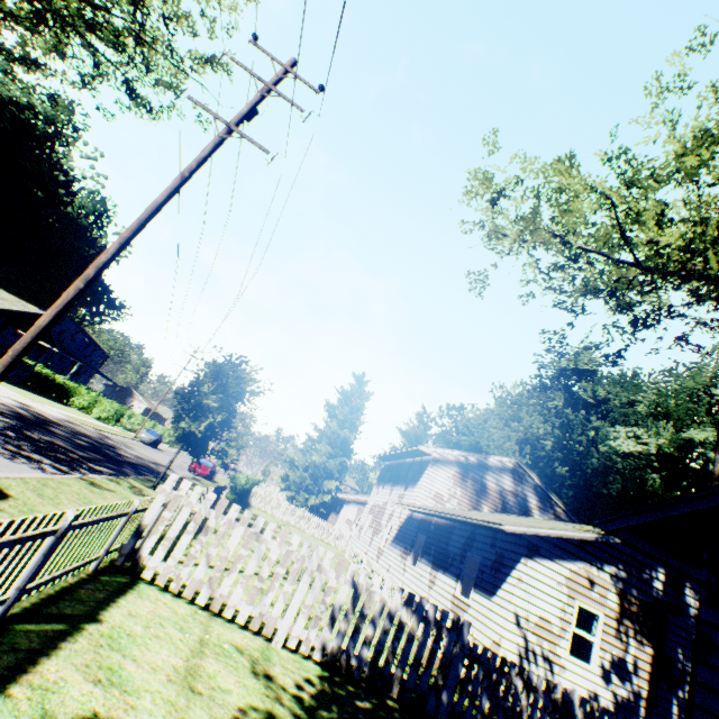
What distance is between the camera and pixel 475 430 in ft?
125

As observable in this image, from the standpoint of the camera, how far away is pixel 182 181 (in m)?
7.54

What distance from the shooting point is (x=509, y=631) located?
10.5m

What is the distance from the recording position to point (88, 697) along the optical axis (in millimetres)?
3816

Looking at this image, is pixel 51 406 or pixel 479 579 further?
pixel 51 406

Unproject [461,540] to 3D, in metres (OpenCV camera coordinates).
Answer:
(4.17, 7.44, 14.74)

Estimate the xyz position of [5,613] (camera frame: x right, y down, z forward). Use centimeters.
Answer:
(-418, 300, 424)

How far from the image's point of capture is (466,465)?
22.3m

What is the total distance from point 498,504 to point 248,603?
18.7 m

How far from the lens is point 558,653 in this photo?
10633mm

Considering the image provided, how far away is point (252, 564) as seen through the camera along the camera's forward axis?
7484 mm

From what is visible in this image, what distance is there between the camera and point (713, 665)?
4367 mm

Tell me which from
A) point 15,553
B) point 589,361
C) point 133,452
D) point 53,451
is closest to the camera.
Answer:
point 15,553

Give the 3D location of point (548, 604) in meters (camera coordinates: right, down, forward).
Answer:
(5.79, 7.51, 10.99)

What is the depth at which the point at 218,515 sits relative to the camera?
7617 millimetres

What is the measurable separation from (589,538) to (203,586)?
11.3 metres

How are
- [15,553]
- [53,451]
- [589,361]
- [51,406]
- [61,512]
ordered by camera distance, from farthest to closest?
[589,361] > [51,406] > [53,451] > [61,512] > [15,553]

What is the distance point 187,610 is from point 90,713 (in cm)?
341

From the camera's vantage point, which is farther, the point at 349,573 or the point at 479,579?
the point at 479,579

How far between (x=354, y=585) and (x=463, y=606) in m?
7.14

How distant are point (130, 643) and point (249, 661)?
2.09m

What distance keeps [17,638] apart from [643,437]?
37.3 metres

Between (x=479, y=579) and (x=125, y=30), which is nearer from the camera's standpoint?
(x=479, y=579)
